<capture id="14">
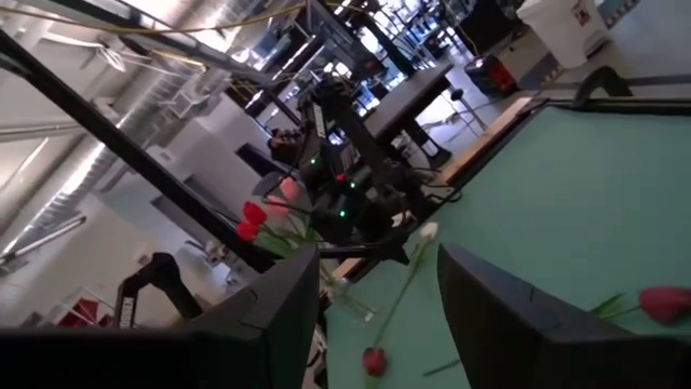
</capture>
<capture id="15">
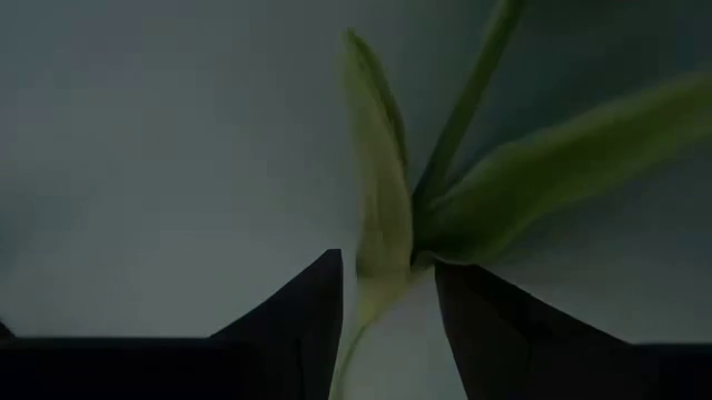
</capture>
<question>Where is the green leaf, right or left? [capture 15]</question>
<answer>Right.</answer>
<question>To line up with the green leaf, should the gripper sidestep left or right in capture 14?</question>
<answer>Right.</answer>
